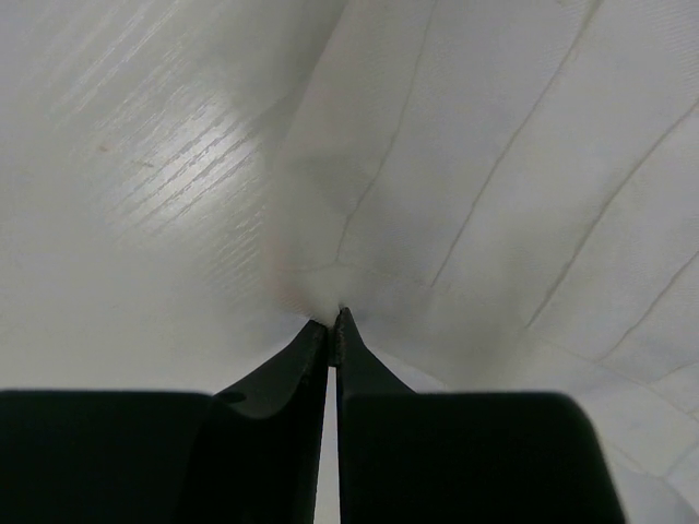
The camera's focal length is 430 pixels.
Need to know the nearer one: the point at [365, 72] or the point at [590, 355]. the point at [365, 72]
Is the point at [412, 411] at a shallower depth than the point at [202, 105]? yes
What depth would a depth sensor at the camera report for the point at [181, 174]? Answer in mm. roughly 128 mm
Estimate depth: the point at [439, 330]. Answer in mm. roughly 157 mm
Straight-line distance, the point at [590, 355] to the point at [439, 330]? Answer in mm. roughly 64 mm
What's the depth of the point at [226, 21] in this frame? Answer in mm. roughly 110 mm
